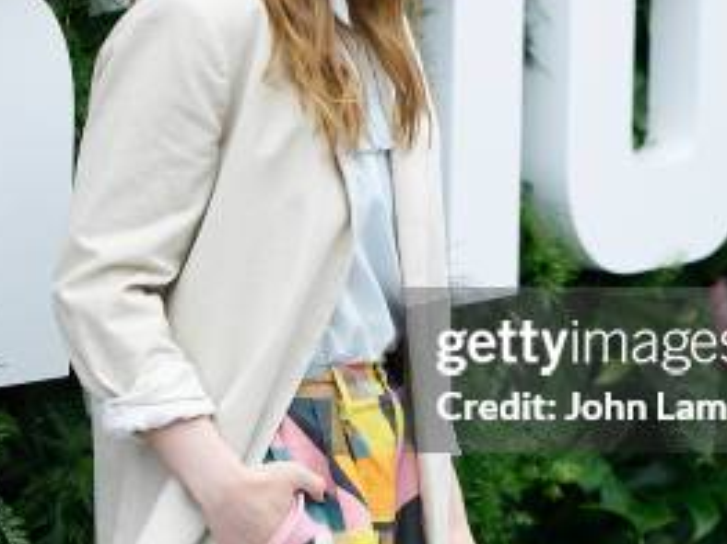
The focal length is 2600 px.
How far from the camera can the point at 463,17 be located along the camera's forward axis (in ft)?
11.3

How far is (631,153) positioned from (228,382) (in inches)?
61.0

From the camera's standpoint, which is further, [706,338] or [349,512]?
[706,338]

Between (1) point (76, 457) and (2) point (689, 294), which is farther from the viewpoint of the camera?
(2) point (689, 294)

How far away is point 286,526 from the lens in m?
2.40

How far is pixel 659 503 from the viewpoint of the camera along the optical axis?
13.2 ft

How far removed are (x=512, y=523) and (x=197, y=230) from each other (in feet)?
4.54

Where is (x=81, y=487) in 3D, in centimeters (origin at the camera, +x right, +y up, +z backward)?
(-33, -25, -306)

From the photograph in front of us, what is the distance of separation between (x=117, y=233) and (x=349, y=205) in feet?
0.76

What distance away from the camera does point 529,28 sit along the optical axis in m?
3.73

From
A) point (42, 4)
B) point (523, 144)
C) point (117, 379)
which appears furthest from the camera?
point (523, 144)

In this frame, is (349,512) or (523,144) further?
(523,144)

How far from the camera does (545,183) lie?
375 centimetres

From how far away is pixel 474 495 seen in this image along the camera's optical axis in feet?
11.8

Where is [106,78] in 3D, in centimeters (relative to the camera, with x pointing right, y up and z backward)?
(-24, 18, -242)

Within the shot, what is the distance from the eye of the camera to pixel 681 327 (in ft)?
13.5

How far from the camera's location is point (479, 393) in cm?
366

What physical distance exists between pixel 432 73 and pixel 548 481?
0.71m

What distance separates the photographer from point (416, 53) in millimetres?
2645

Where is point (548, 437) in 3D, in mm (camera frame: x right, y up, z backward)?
(272, -244, -3856)

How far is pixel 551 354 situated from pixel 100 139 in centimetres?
163

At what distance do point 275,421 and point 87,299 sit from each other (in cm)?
21

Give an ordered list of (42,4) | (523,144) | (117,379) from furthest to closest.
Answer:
(523,144) → (42,4) → (117,379)
